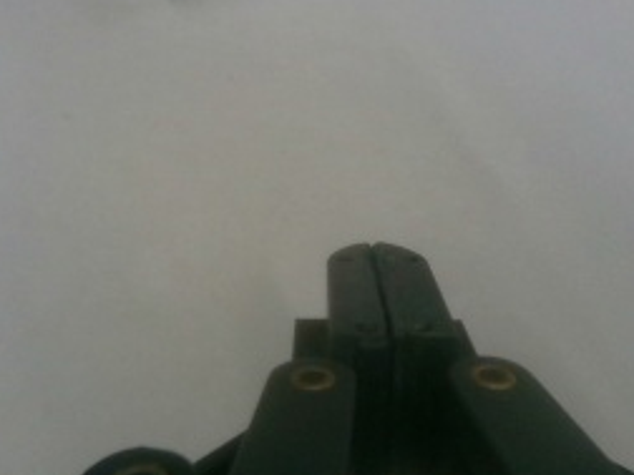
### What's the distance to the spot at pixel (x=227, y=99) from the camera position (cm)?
19.0 centimetres

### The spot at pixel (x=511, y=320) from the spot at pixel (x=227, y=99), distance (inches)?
4.6 inches

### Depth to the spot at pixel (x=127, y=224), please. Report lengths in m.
0.174 metres

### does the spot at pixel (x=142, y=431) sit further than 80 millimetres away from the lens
yes

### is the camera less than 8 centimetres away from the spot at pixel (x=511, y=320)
no

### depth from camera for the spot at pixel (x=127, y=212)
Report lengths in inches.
6.9 inches

